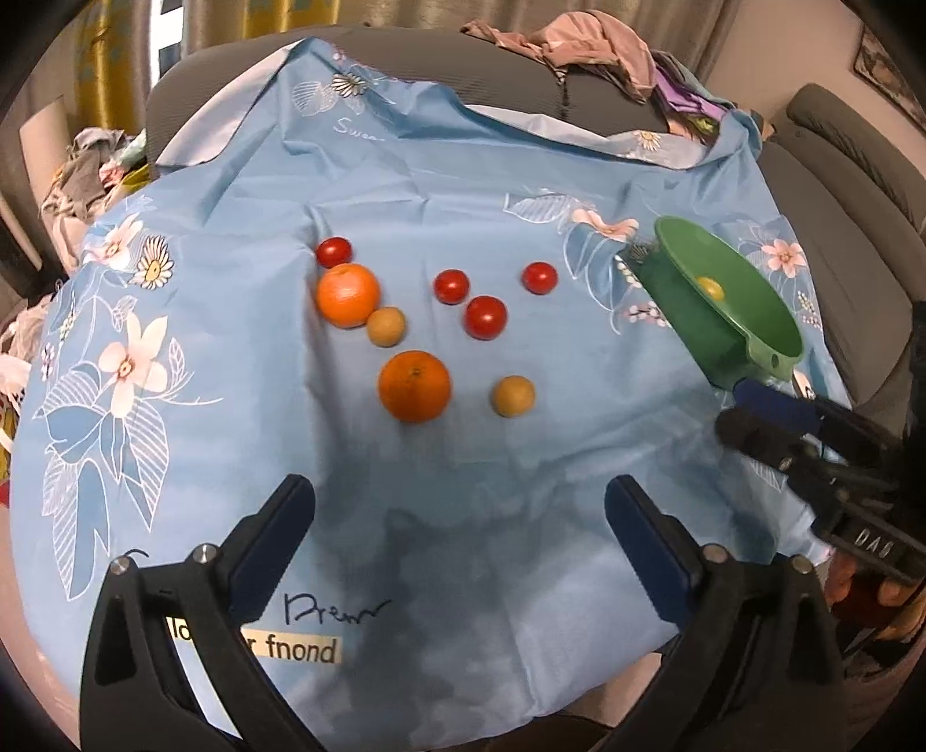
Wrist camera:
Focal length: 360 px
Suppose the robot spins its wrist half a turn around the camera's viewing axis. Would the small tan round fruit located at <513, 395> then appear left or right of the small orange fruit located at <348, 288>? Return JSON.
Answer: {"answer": "left"}
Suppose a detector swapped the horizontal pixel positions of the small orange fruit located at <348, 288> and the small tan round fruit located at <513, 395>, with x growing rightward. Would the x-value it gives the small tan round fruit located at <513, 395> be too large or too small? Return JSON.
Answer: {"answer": "too small"}
